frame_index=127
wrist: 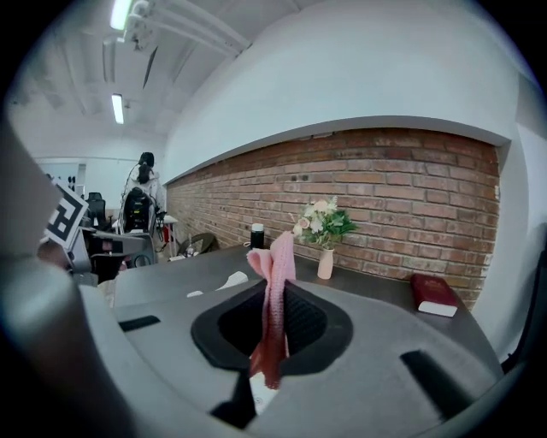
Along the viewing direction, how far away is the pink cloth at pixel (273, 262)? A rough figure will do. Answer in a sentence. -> The pink cloth at pixel (273, 262) sits about 4 inches away.
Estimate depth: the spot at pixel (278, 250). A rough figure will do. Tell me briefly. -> About 4 inches.
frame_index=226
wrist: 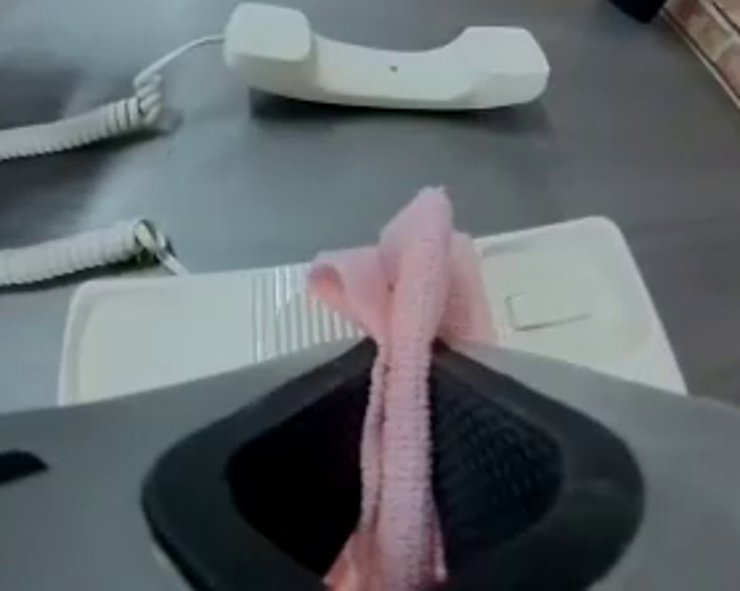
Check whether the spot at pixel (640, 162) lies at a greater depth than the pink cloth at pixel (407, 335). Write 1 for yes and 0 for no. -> 1
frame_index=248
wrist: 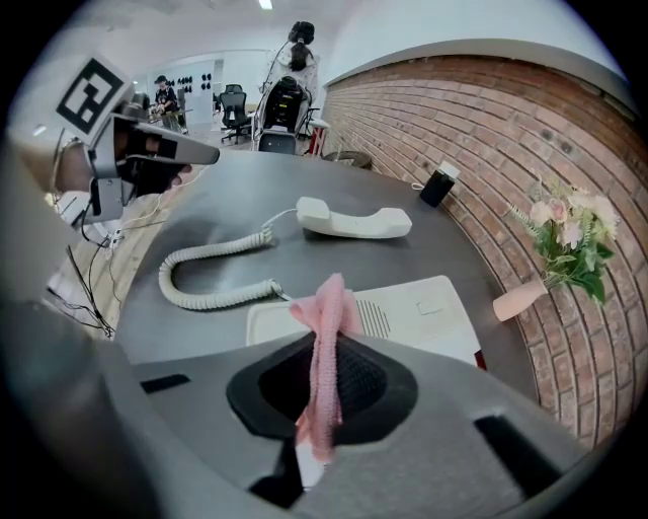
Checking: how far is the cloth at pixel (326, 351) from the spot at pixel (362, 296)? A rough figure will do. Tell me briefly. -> Roughly 2 inches in a straight line.
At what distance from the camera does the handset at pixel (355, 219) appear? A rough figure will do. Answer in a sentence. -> I'd estimate 10 inches.
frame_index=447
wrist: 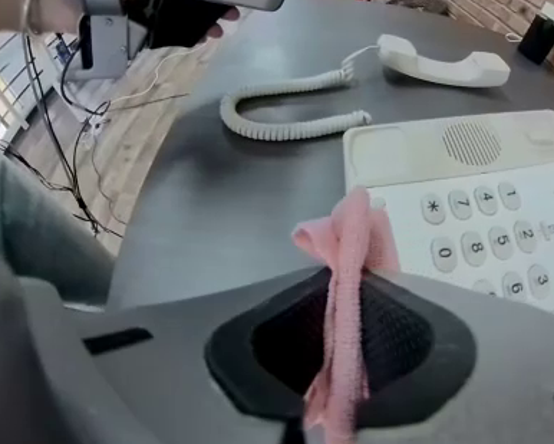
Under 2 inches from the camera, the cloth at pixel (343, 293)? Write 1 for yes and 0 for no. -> 0
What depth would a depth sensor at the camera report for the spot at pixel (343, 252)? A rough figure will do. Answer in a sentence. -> Its depth is about 4 inches.
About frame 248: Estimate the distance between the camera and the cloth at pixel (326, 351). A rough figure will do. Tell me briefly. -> Somewhere near 4 inches.
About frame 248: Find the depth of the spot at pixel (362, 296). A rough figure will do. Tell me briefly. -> 5 inches.
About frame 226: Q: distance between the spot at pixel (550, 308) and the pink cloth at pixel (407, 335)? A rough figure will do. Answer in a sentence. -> I get 2 inches.
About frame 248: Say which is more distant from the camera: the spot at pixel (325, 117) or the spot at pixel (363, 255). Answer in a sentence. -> The spot at pixel (325, 117) is the more distant one.
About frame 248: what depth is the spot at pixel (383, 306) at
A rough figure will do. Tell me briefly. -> Approximately 5 inches.
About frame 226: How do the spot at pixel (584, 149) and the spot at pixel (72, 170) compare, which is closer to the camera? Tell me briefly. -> Should be the spot at pixel (72, 170).
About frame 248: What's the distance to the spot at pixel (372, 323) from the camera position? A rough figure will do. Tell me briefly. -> Approximately 5 inches.
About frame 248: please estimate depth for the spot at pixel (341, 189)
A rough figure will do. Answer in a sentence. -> It's 14 inches away.
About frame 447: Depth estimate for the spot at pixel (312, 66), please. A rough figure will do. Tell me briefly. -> 9 inches or so.
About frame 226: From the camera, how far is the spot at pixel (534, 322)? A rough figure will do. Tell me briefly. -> Looks like 5 inches.
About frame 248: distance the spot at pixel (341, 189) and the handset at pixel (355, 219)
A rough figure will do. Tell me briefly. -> About 6 inches.
